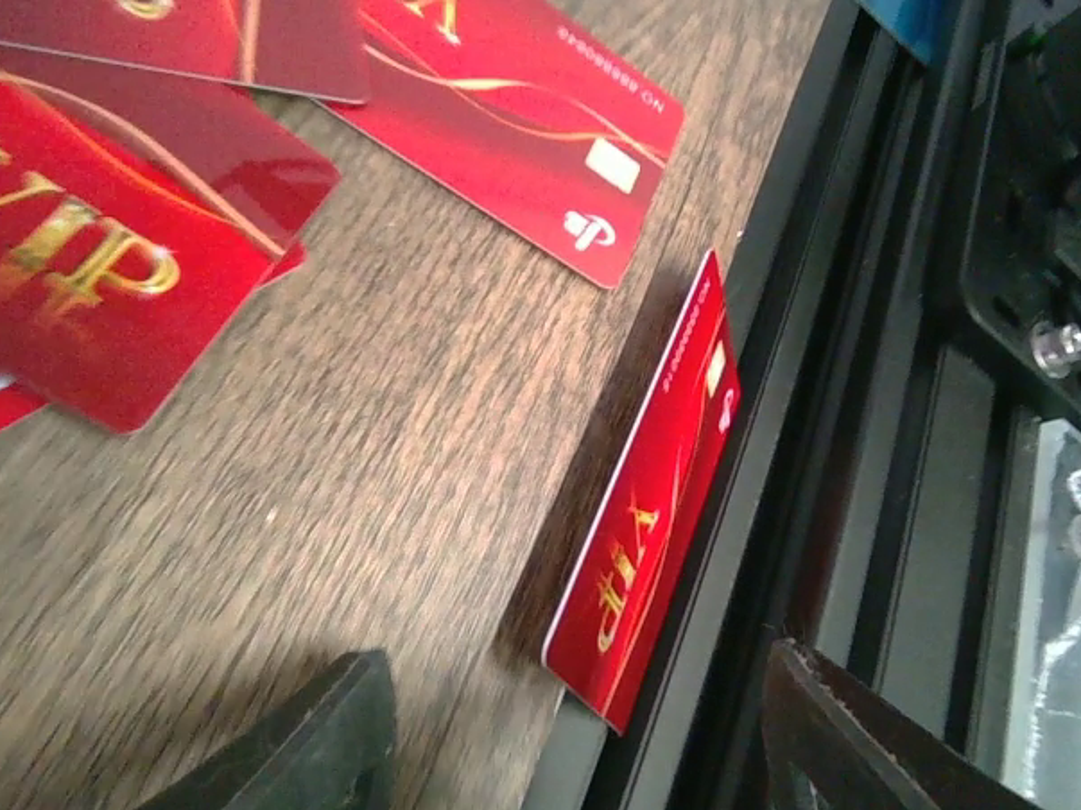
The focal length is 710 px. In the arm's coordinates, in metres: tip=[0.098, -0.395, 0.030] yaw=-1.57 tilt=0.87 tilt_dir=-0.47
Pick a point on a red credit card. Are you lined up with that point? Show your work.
Red credit card: pixel (648, 511)
Going straight down, the gripper lands at: (529, 688)
Offset right in the picture ≈ 0.023 m
Offset up in the picture ≈ 0.030 m
Picture right, in the arm's axes = (cos(yaw), sin(yaw)) = (cos(-1.57), sin(-1.57)) = (0.001, -1.000)
Picture up, in the arm's axes = (-sin(yaw), cos(yaw)) = (1.000, 0.001)
Move = offset right · picture right + offset up · picture up = 0.023 · (0.001, -1.000) + 0.030 · (1.000, 0.001) = (0.030, -0.023) m
New position = tip + move = (0.098, -0.395) + (0.030, -0.023) = (0.128, -0.418) m
Distance to move = √(0.030² + (-0.023)²) = 0.038 m
Lined up (within 0.02 m)? 0.038 ≥ 0.02, so no
